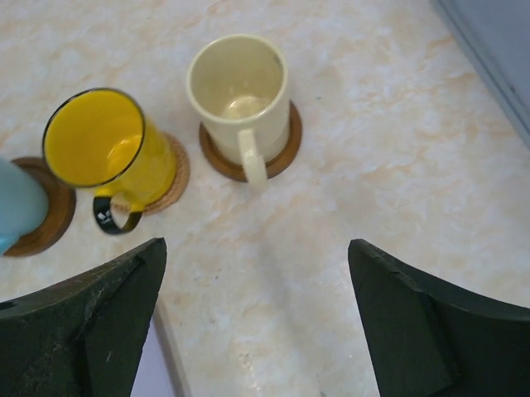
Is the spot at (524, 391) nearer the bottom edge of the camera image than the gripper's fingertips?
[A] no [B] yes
B
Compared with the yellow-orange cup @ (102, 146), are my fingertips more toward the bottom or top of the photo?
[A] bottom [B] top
A
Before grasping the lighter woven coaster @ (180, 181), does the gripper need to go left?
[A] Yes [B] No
A
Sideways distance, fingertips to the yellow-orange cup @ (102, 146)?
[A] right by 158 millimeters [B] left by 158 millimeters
B
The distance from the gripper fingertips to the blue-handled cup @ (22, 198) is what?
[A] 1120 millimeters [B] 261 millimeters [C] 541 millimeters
B
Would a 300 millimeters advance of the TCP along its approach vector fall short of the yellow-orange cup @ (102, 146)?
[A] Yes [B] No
B
